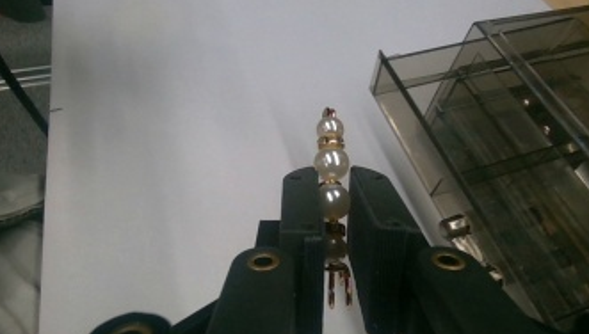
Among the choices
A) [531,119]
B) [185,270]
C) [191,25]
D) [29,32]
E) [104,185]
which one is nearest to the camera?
[531,119]

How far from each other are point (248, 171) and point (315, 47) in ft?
0.49

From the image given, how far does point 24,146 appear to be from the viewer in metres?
1.10

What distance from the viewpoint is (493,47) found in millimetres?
217

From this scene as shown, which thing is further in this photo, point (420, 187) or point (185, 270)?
point (420, 187)

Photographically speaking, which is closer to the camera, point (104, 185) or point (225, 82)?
point (104, 185)

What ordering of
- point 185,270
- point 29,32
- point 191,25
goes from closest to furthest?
point 185,270
point 191,25
point 29,32

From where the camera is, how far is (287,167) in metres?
0.28

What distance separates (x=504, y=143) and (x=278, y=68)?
19.3 cm

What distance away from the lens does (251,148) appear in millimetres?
291

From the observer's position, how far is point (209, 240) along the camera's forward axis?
9.77 inches

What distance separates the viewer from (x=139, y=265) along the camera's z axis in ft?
0.77

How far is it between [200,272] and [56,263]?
87 mm

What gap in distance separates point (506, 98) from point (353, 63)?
0.520 ft

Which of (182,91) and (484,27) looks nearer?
(484,27)

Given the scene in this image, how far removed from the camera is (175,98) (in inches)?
12.29

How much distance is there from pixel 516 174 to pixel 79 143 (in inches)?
11.42

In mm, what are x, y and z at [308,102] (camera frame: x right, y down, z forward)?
(12, -54, 322)

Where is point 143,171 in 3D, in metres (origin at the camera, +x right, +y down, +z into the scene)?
(-0.107, 0.003, 0.272)

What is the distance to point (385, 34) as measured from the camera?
379 millimetres

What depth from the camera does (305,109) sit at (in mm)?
317

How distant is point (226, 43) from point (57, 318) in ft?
0.83

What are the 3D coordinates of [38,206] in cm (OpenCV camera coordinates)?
(-23.4, 3.7, 34.8)
